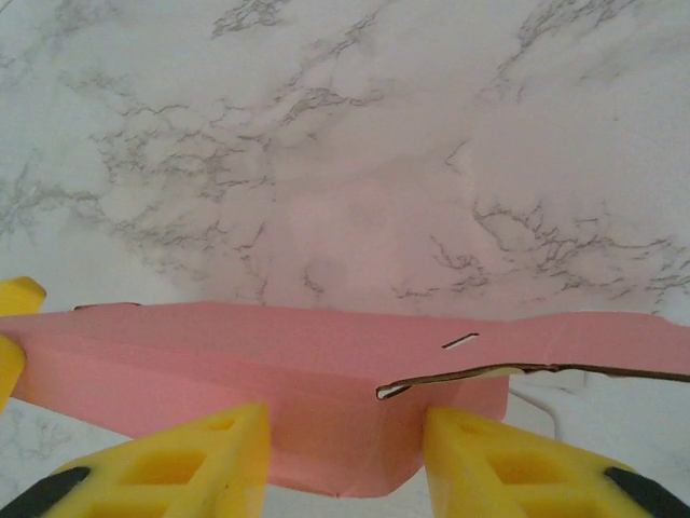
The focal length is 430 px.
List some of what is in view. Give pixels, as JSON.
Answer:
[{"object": "paper box", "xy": [270, 346]}]

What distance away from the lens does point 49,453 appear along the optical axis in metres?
0.391

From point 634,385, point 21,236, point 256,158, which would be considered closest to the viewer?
point 634,385

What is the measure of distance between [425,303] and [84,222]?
30.8cm

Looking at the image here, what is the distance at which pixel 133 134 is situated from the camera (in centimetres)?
32.8

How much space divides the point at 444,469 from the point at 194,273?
0.820 ft

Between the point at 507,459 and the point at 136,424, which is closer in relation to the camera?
the point at 507,459

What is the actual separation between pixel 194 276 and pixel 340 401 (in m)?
0.233

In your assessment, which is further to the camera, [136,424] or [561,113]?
[561,113]

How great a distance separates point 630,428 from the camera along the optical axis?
6.64 inches

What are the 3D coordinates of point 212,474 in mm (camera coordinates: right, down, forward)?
(-20, 32, 63)

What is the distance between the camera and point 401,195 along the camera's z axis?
21.8 cm

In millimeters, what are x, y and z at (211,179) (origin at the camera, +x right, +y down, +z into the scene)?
(-90, -56, 285)

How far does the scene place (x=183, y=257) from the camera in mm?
299

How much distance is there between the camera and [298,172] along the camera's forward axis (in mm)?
250

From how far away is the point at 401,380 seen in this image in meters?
0.086

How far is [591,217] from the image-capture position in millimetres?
176

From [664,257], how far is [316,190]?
166mm
